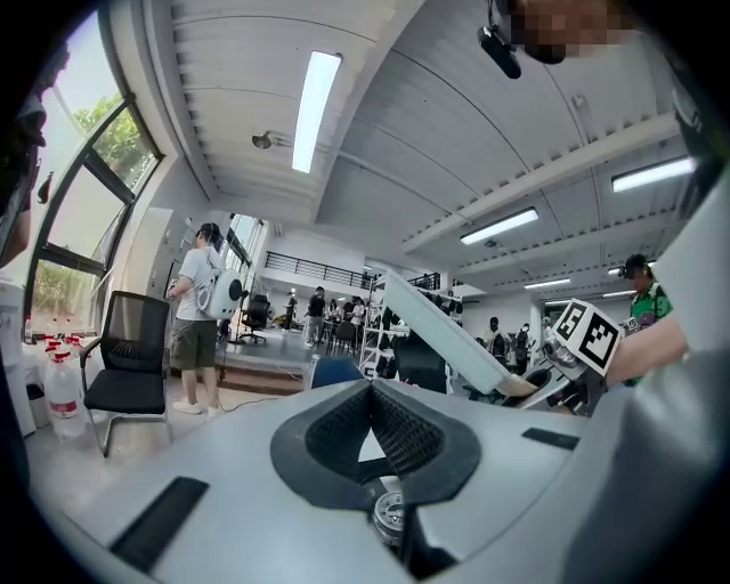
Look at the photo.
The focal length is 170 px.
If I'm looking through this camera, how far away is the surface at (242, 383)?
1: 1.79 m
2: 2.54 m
1
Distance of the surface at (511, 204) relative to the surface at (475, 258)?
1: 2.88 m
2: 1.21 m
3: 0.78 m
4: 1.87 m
4
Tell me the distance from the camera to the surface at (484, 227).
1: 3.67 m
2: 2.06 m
2
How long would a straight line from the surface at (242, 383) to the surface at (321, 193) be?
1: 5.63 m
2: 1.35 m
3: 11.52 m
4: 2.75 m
4
